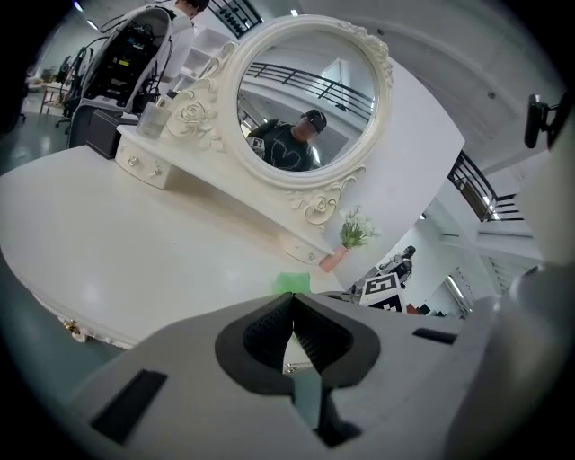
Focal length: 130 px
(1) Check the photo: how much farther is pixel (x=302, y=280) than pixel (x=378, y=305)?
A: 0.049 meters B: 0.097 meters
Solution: B
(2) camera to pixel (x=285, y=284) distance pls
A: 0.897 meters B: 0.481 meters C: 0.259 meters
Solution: C
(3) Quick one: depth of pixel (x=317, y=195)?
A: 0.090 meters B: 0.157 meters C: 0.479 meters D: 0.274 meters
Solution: C
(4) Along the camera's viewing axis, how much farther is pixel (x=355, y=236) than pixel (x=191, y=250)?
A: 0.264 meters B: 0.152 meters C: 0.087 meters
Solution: A
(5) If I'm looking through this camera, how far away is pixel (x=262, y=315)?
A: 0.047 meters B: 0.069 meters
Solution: B
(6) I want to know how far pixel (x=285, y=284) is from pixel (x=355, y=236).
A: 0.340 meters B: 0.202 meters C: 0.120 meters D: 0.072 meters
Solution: A
